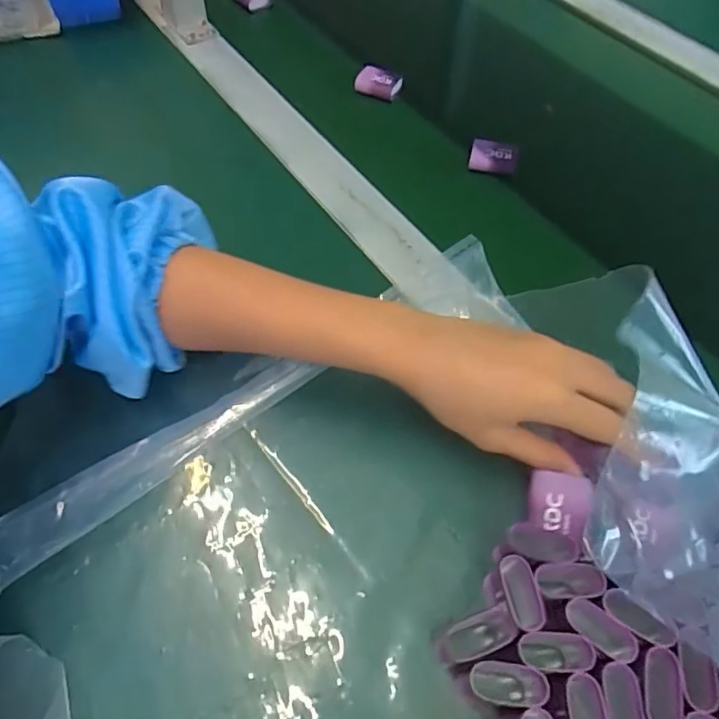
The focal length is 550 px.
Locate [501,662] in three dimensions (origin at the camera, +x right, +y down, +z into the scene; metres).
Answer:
(0.064, 0.137, 0.249)

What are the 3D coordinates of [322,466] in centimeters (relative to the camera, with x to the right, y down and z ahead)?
(-2.3, 6.8, 34.8)

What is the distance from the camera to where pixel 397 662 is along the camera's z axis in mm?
285

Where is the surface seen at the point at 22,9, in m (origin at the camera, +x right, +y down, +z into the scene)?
(-0.358, -0.373, 0.585)

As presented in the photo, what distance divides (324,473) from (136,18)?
60.1cm

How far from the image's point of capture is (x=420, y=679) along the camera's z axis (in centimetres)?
28.1

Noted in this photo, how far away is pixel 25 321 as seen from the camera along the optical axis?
9.90 inches

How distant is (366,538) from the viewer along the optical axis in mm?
322

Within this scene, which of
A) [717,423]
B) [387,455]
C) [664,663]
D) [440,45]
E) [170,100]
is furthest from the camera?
[440,45]

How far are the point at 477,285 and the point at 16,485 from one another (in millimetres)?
318

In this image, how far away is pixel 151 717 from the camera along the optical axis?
27.1 cm

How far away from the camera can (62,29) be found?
615mm

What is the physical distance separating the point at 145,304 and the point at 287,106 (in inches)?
12.85

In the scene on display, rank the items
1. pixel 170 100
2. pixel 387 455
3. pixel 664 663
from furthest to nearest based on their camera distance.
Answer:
1. pixel 170 100
2. pixel 387 455
3. pixel 664 663

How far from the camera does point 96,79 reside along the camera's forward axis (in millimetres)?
589

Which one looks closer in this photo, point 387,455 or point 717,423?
point 717,423

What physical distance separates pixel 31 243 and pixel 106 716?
0.764 feet

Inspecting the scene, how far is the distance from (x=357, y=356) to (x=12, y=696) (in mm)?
229

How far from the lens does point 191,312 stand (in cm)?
31.5

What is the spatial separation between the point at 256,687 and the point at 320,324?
190 millimetres

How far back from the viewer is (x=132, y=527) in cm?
31.8

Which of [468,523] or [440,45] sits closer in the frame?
[468,523]

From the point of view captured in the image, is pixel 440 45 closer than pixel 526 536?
No
